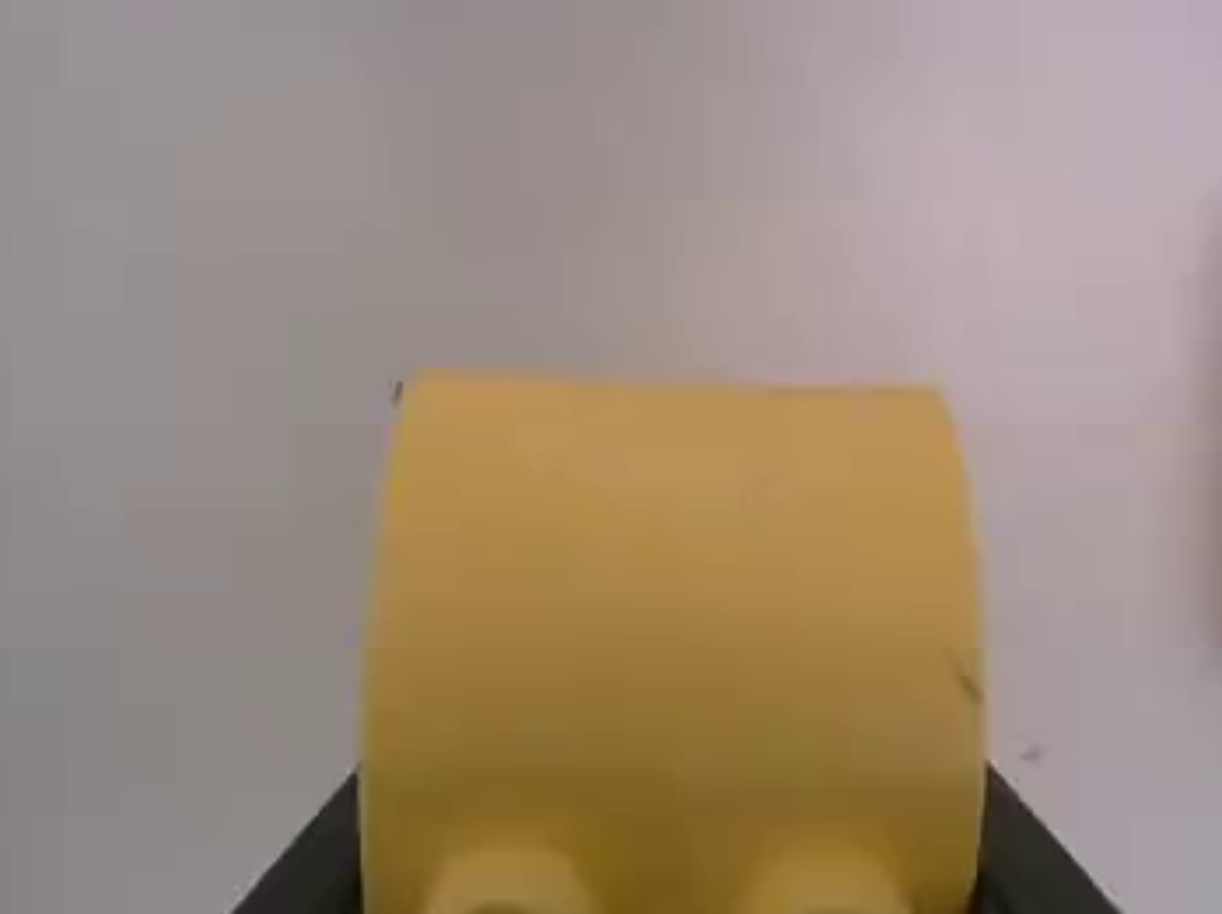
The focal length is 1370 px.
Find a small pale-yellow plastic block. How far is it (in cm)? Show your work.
Pixel: (677, 677)
Edges: (365, 763), (982, 763)
Size in pixels = 982 - 365 = 617 px
True size ~ 3.1 cm
Depth = focal length * true size / size in pixels = 1370 * 3.1 / 617 = 6.9 cm
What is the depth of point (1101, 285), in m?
0.14
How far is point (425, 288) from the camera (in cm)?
13.6
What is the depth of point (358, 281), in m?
0.14
